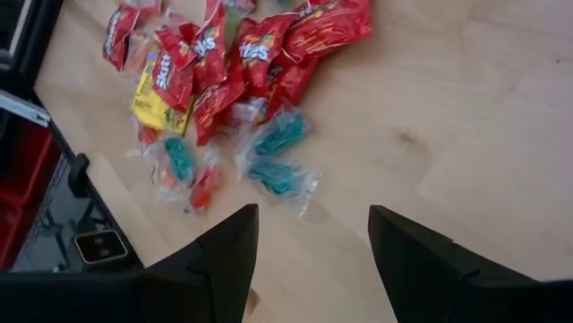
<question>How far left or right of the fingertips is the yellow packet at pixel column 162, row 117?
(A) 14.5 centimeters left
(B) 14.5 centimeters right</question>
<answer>A</answer>
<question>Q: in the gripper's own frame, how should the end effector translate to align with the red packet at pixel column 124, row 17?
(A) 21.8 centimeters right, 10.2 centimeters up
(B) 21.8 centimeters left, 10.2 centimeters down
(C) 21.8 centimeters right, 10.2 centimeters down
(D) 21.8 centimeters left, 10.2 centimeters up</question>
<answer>D</answer>
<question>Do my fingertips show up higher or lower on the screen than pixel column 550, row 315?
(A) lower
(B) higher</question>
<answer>B</answer>
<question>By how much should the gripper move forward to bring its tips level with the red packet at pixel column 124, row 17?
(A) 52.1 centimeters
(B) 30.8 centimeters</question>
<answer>B</answer>
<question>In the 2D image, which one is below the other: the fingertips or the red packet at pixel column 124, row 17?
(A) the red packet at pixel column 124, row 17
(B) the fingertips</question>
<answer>B</answer>
